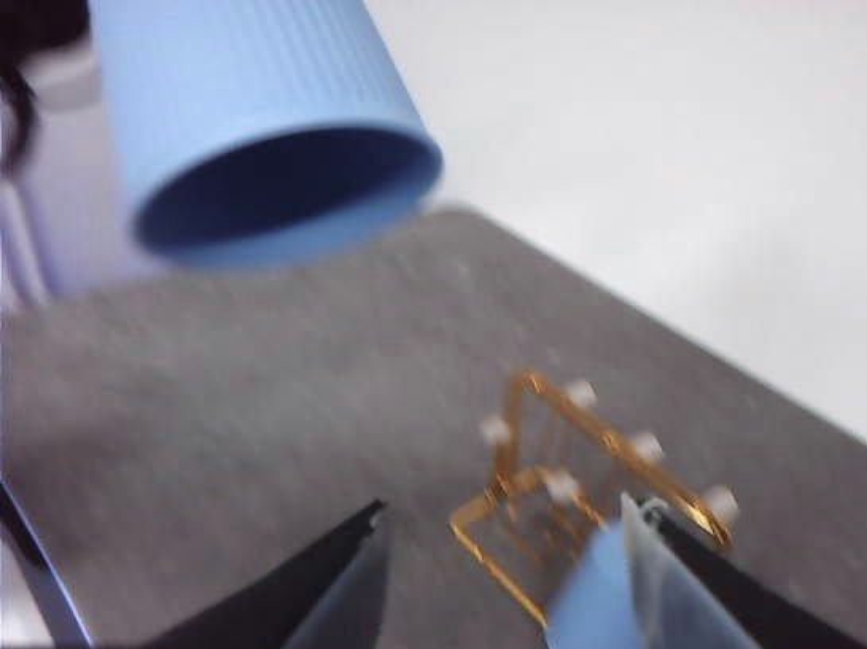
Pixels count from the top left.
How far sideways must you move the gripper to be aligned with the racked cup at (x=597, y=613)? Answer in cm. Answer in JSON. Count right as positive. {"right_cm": 5.4}
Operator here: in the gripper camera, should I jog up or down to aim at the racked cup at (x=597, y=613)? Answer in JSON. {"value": "down"}
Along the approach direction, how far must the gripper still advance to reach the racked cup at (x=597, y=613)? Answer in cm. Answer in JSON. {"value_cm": 29.5}
